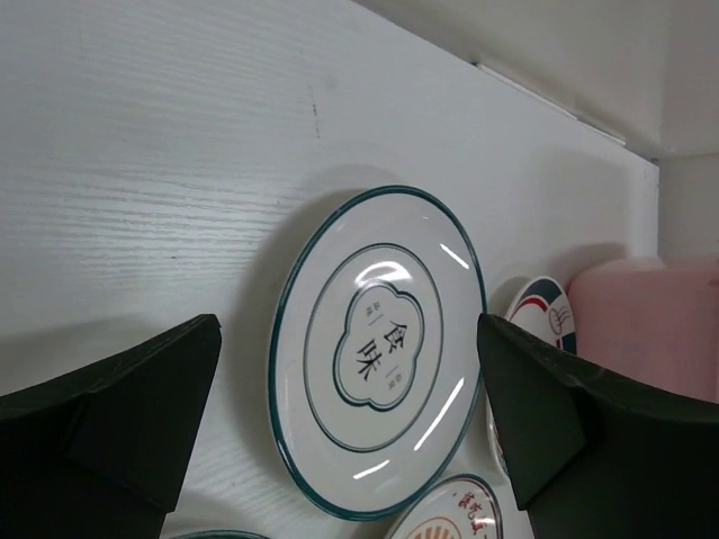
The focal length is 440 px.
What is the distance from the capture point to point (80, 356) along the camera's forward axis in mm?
146

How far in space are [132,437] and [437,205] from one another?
208 millimetres

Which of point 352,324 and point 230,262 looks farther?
point 352,324

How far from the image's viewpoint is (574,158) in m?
0.47

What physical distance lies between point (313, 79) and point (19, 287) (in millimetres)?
151

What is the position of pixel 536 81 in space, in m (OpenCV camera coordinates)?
(0.156, -0.166, 0.388)

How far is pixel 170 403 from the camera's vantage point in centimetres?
11.4

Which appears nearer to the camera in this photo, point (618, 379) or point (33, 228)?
point (618, 379)

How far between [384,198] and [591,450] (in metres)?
0.17

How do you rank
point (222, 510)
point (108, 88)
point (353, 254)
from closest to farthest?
point (108, 88), point (222, 510), point (353, 254)

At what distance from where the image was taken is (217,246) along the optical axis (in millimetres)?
181

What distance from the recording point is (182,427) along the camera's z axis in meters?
0.12

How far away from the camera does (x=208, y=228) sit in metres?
0.18

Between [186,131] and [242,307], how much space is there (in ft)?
0.24

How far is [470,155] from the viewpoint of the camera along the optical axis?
0.32 meters

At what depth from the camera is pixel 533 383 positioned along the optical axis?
10.1cm

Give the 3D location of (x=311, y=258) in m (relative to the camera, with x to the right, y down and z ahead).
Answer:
(-0.023, -0.005, 0.214)

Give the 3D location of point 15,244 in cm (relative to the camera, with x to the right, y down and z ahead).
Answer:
(-10.5, -0.8, 13.4)

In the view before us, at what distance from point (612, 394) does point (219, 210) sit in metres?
0.15

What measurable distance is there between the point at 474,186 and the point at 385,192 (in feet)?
0.39

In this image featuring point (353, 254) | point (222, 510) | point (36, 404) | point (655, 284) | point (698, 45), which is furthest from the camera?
point (655, 284)

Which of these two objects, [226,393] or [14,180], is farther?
[226,393]

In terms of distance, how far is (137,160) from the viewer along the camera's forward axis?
15.8 centimetres
